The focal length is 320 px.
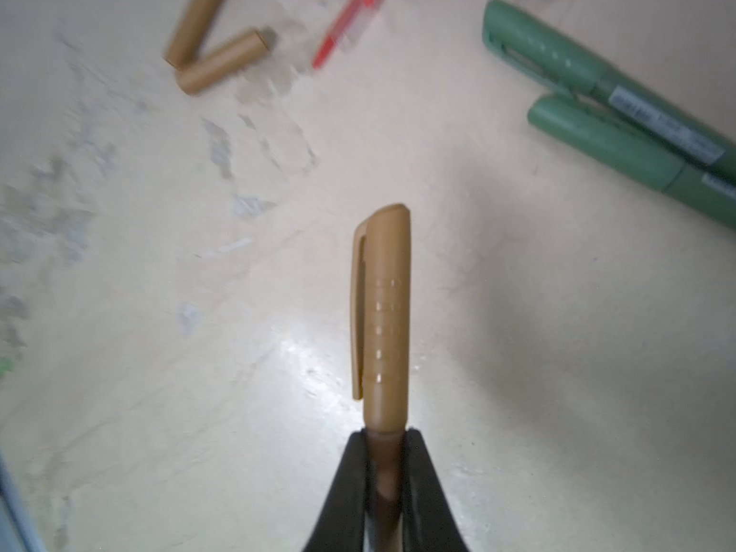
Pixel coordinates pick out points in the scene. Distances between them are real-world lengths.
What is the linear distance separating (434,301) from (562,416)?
68 mm

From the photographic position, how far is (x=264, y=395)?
0.177 m

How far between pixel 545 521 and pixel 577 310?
0.082 meters

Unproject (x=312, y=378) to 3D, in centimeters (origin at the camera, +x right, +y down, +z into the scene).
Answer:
(-2.8, 4.9, 16.8)

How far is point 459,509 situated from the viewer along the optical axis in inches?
5.59

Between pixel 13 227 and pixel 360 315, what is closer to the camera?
pixel 360 315

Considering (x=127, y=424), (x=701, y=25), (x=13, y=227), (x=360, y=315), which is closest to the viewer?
(x=360, y=315)

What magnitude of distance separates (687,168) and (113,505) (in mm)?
331

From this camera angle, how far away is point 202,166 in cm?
19.8

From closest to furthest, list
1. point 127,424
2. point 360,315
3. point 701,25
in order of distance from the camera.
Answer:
1. point 360,315
2. point 701,25
3. point 127,424

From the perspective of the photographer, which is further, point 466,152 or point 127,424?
point 127,424

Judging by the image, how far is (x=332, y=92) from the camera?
0.172 metres

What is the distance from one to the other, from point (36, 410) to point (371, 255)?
0.925ft

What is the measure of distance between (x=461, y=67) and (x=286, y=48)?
0.100 metres

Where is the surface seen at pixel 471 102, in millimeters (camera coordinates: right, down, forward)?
(49, -77, 149)

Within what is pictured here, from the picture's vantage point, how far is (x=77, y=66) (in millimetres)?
238

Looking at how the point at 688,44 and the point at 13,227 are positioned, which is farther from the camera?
the point at 13,227

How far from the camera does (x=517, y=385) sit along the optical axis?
137 mm

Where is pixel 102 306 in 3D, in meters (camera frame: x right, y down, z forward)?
(-0.169, 0.018, 0.218)

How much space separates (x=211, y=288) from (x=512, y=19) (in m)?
0.195

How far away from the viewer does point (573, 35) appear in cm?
13.6

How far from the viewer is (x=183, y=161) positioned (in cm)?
20.3

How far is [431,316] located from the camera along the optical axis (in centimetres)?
15.0
